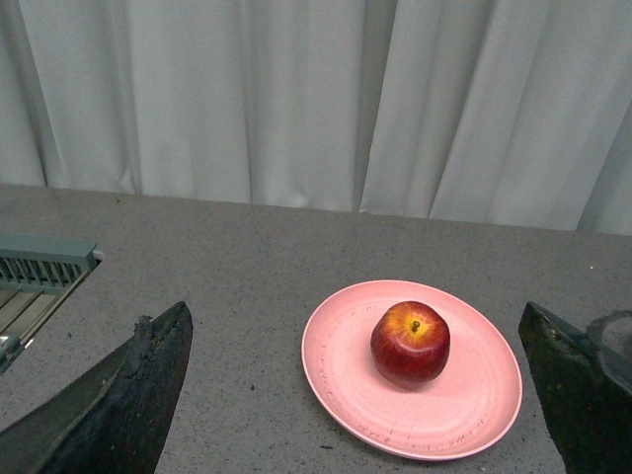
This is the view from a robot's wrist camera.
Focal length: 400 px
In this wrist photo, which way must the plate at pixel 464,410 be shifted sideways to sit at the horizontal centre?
left
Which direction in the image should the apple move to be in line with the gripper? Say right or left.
left
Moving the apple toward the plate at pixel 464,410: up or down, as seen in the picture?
down
